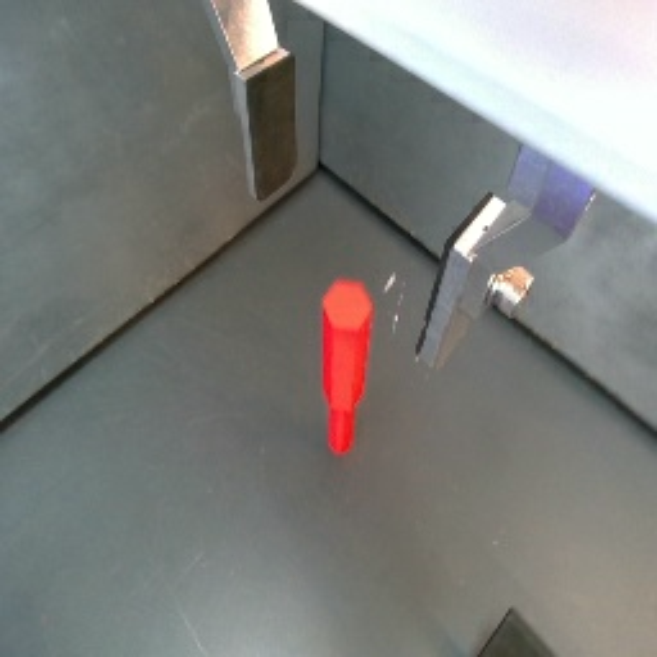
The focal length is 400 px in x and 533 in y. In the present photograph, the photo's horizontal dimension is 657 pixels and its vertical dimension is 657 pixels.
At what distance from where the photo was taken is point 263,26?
14.0 cm

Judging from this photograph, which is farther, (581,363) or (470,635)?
(581,363)

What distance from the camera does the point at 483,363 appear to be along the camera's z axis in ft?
0.941

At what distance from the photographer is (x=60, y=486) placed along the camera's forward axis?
0.246 meters

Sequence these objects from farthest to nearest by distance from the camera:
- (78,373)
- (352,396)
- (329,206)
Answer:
1. (329,206)
2. (78,373)
3. (352,396)

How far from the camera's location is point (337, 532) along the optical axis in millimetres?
232

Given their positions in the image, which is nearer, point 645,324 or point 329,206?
point 645,324

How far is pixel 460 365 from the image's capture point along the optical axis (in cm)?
28.6

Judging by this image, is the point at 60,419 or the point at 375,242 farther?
the point at 375,242

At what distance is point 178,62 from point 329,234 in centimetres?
15.7

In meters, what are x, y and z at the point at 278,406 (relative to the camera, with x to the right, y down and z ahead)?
(-0.029, 0.038, 0.272)

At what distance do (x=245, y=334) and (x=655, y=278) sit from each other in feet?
0.903

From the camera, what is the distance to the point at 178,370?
286 mm

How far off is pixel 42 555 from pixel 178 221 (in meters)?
0.190

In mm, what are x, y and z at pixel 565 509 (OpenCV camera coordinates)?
(146, 80, 237)

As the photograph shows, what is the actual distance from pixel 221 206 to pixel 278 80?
20.2cm

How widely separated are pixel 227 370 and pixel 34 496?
0.129 m

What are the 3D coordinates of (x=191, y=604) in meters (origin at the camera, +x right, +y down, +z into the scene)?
(-0.070, 0.110, 0.215)

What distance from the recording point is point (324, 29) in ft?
1.199

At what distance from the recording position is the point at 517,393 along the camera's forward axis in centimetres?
27.4

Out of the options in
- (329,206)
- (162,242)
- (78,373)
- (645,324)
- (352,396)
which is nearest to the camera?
(352,396)

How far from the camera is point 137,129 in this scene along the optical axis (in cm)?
29.8

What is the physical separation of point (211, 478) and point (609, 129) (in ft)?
0.778
